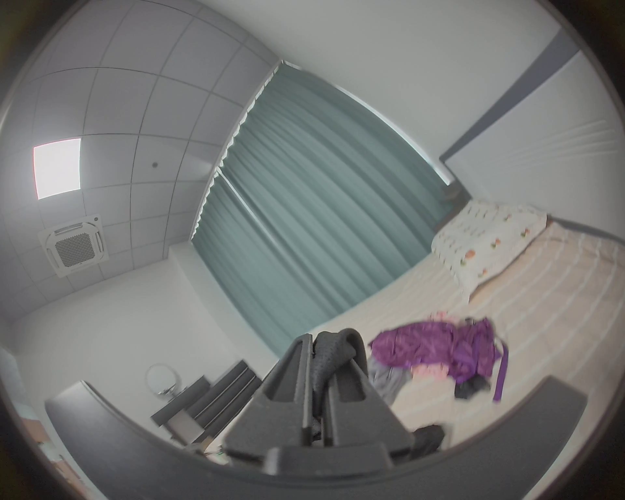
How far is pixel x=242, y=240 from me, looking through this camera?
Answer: 2.26 metres
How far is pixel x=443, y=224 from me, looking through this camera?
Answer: 1.15 metres
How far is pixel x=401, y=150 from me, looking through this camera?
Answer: 1.22 metres
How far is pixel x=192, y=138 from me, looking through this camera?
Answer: 1.51 metres
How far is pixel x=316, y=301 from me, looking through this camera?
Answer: 1.98 metres
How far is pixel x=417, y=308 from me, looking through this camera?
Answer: 0.70 metres
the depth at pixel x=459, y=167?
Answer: 0.72 metres
